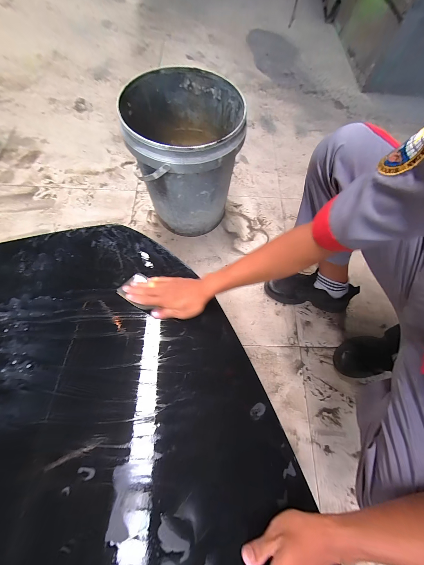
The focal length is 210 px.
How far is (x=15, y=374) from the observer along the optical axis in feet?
1.198

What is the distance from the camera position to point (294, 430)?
581mm

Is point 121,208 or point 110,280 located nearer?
point 110,280

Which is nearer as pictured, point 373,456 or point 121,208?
point 373,456

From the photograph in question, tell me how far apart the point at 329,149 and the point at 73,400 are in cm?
63.2

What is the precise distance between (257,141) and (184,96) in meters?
0.534

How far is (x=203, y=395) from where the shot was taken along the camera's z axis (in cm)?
37.5

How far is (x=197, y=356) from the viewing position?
402 millimetres

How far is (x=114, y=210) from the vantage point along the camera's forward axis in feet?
2.682

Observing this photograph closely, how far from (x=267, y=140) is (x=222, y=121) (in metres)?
0.499

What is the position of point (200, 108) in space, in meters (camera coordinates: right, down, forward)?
(-0.033, -0.525, 0.624)

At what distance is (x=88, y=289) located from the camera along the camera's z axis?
44.8cm

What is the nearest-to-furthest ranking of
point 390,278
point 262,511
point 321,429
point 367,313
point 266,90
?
1. point 262,511
2. point 390,278
3. point 321,429
4. point 367,313
5. point 266,90

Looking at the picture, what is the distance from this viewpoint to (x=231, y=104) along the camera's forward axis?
1.864ft

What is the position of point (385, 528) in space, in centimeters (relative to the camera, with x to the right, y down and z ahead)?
(22.1, 31.4, 25.9)

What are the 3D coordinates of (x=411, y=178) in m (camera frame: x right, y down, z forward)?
(0.203, -0.106, 0.208)

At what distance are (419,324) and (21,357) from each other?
2.455 ft

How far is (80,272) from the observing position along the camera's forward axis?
47.4 cm

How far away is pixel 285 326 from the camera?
686mm

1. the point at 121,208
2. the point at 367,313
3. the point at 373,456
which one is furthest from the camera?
the point at 121,208

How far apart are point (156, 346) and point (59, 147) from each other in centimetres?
105.0

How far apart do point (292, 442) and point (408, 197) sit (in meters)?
0.641

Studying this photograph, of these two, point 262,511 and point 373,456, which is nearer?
point 262,511
